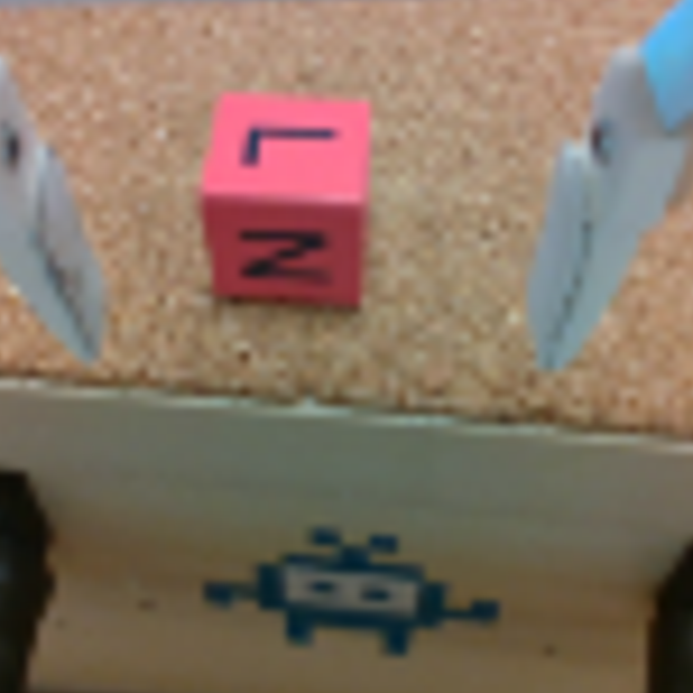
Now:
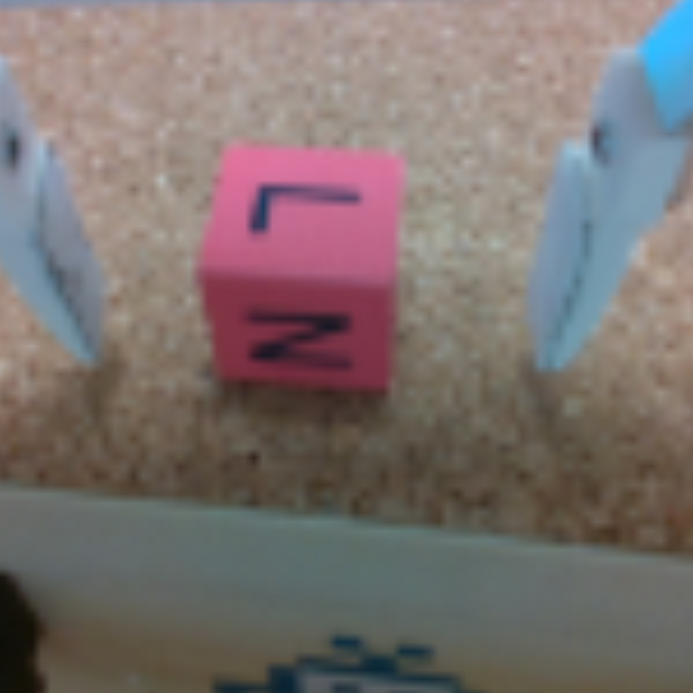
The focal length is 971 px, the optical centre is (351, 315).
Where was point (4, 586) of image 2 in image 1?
[20, 484]
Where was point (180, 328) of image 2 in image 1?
[179, 254]
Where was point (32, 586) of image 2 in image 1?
[48, 488]
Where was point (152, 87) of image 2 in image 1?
[147, 54]
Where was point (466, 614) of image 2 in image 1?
[428, 500]
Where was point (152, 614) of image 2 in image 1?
[154, 513]
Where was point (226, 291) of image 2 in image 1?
[223, 211]
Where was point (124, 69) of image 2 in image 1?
[122, 38]
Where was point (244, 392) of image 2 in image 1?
[237, 306]
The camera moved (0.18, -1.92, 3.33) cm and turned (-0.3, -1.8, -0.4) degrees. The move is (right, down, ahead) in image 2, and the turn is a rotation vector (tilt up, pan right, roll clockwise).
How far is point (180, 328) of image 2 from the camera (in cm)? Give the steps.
Match in image 1: (179, 254)
Lens distortion: small
Without the rotation = (179, 254) rotated by (0.3, 1.8, 0.4) degrees = (211, 248)
Parallax in y = 248 - 328 = -80 px
Pixels from centre = 248 - 315 = -67 px
Depth = (focal length * move down - pixels from centre * move ahead) / parallax = (971 * (-1.92) - (-67) * 3.33) / (-80) = (-1864.32 - (-223.11)) / (-80) = -1641.21 / (-80) = 20.5 cm
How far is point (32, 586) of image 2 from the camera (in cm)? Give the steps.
Match in image 1: (48, 488)
Lens distortion: small
Without the rotation = (48, 488) rotated by (0.3, 1.8, 0.4) degrees = (80, 479)
Parallax in y = 479 - 586 = -107 px
Pixels from centre = 479 - 315 = 164 px
Depth = (focal length * move down - pixels from centre * move ahead) / parallax = (971 * (-1.92) - 164 * 3.33) / (-107) = (-1864.32 - 546.12) / (-107) = -2410.44 / (-107) = 22.5 cm
